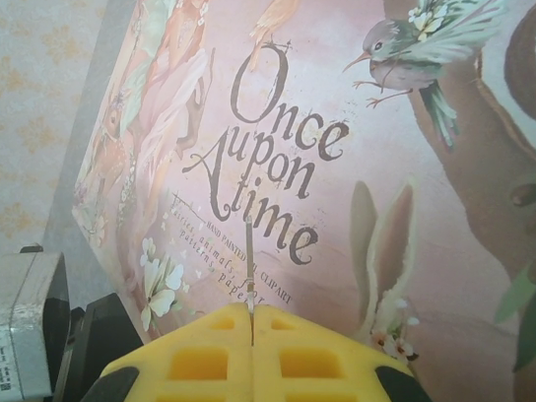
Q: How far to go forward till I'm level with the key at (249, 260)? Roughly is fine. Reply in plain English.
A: In the gripper's forward direction, the gap from the tips to the key at (249, 260) measures 2 centimeters.
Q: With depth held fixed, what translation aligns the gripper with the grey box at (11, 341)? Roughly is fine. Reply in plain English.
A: Before approaching the grey box at (11, 341), the arm must first move 8 centimeters left and 3 centimeters down.
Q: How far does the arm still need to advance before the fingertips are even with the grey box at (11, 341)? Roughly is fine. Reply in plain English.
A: The fingertips would draw level with the grey box at (11, 341) after a forward move of 2 centimeters.
